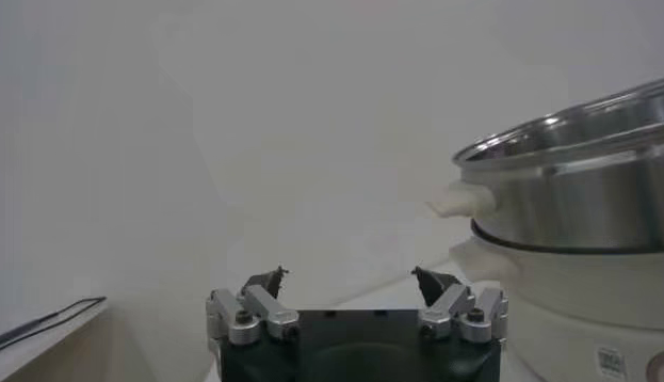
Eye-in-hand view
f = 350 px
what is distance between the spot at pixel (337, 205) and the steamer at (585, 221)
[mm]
The steamer at (585, 221) lies at a distance from the spot at pixel (337, 205) of about 457 mm.
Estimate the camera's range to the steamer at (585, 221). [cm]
The steamer at (585, 221) is at a depth of 22.5 cm.
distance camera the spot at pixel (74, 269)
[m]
From the lens, the spot at pixel (74, 269) is about 0.644 m away.
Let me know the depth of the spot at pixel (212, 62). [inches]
Looking through the camera, the spot at pixel (212, 62) is about 23.9 in away.
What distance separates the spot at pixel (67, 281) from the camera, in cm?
The spot at pixel (67, 281) sits 64.6 cm from the camera.
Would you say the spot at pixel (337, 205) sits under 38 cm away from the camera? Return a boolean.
false
